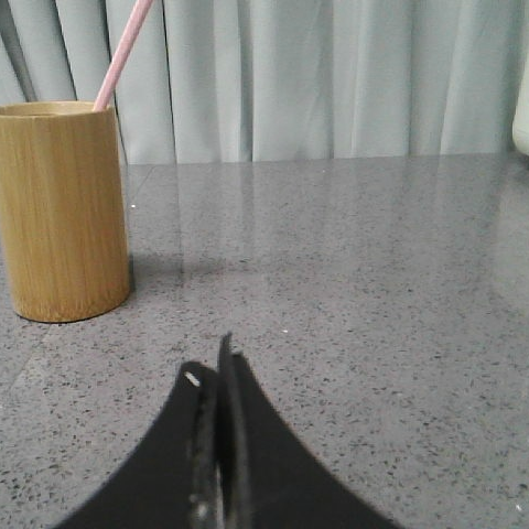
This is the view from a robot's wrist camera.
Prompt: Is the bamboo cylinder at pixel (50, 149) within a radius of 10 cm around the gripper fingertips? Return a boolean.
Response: False

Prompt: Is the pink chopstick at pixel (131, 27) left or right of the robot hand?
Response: left

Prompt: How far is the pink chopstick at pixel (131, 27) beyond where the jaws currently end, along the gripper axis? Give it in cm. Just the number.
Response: 23.7

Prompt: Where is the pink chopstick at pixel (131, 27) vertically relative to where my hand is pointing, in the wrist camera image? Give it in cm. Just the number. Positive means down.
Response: -8.2

